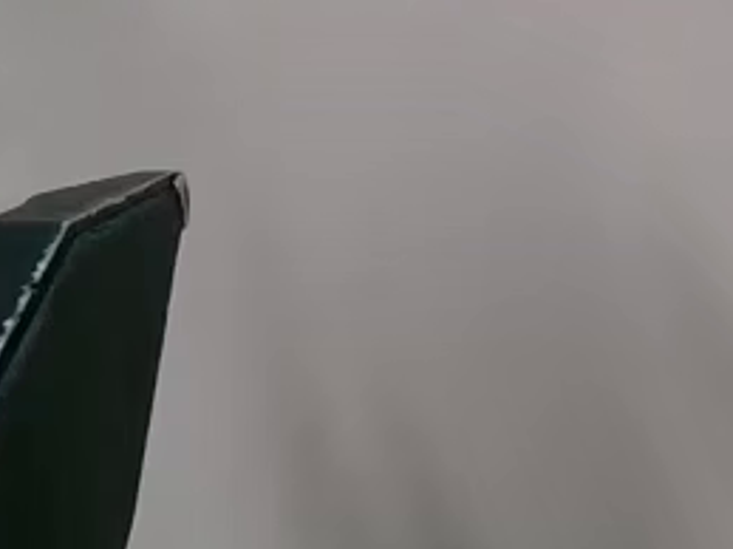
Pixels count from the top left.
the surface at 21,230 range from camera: 8 cm.
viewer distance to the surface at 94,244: 8 cm.
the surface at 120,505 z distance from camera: 8 cm.
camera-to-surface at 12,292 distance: 7 cm.
